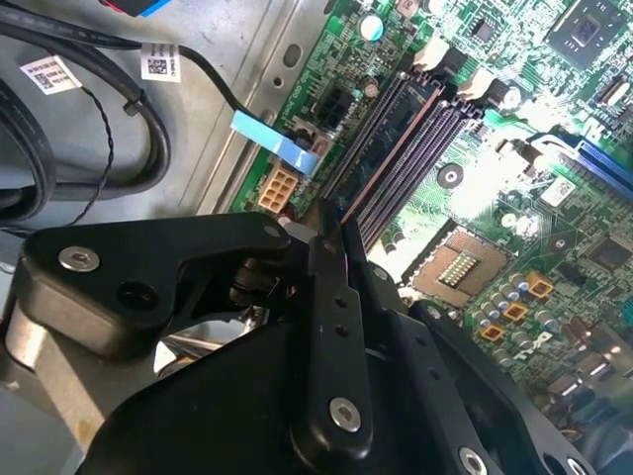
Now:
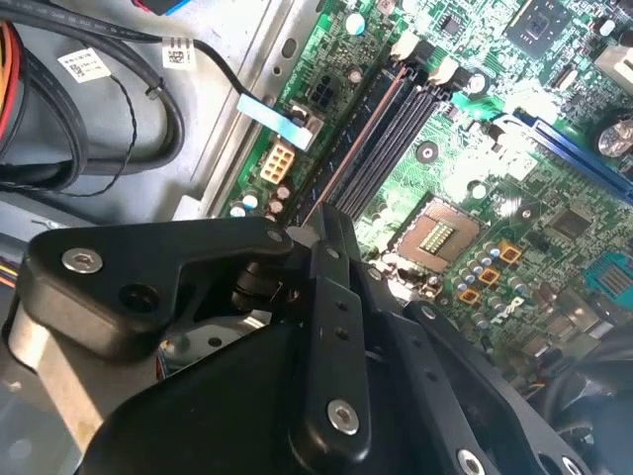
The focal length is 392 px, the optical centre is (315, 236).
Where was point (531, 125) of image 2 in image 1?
[574, 146]
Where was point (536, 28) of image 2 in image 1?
[584, 33]
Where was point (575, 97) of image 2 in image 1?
[623, 113]
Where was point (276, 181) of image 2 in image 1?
[276, 210]
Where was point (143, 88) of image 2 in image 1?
[121, 102]
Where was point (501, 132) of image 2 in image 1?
[538, 153]
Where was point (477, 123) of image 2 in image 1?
[509, 143]
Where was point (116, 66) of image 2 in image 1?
[87, 77]
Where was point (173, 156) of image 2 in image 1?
[158, 179]
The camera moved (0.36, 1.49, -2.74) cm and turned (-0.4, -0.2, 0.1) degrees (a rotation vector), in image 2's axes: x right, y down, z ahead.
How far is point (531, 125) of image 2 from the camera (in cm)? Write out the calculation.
In image 1: (574, 146)
Lens distortion: small
Corrected for the turn = (574, 146) rotated by (0.4, 0.2, -0.1) degrees = (576, 142)
Parallax in x = 576 - 531 = 45 px
Pixels from centre = 576 - 315 = 261 px
Depth = (focal length * move right - pixels from centre * move ahead) / parallax = (392 * 0.36 - 261 * (-2.74)) / 45 = (141.12 - (-715.14)) / 45 = 856.26 / 45 = 19.0 cm
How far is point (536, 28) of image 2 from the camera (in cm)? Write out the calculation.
In image 1: (584, 33)
Lens distortion: small
Corrected for the turn = (584, 33) rotated by (0.4, 0.2, -0.1) degrees = (587, 29)
Parallax in x = 587 - 536 = 51 px
Pixels from centre = 587 - 315 = 272 px
Depth = (focal length * move right - pixels from centre * move ahead) / parallax = (392 * 0.36 - 272 * (-2.74)) / 51 = (141.12 - (-745.28)) / 51 = 886.4 / 51 = 17.4 cm
